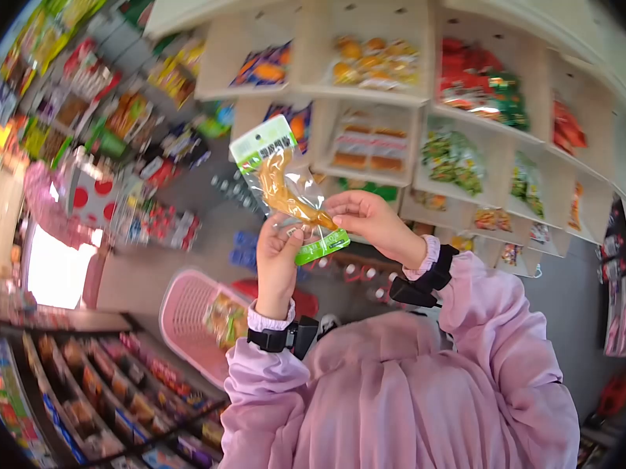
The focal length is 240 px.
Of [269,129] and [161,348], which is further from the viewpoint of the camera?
[161,348]

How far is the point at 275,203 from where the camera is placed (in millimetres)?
324

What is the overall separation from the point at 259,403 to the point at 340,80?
21.20 inches

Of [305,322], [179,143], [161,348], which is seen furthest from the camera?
[161,348]

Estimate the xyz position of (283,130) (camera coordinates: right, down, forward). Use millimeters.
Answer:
(-39, -137, 295)

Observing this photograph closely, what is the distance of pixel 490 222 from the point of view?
615mm

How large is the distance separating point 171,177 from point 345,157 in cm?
95.6

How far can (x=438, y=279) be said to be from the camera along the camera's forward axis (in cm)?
27.6

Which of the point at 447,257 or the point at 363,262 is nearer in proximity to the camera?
the point at 447,257

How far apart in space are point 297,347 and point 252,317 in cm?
8.6

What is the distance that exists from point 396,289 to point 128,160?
1212 mm

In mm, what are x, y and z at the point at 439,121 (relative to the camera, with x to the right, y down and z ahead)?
(325, -290, 507)

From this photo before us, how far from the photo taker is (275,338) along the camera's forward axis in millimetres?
311

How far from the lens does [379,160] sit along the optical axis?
0.530 metres

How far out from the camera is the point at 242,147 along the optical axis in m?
0.309

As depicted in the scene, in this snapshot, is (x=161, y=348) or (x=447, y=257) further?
(x=161, y=348)

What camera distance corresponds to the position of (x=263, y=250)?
322mm

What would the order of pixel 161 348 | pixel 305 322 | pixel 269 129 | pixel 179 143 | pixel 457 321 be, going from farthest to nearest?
pixel 161 348 > pixel 179 143 > pixel 305 322 > pixel 269 129 > pixel 457 321

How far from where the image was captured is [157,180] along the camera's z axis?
3.326 feet

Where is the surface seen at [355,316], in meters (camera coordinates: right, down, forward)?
(0.253, 0.495, 1.370)

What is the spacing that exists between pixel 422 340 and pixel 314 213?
1.015 feet

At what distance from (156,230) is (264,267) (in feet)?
4.300

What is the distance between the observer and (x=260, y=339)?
308 mm
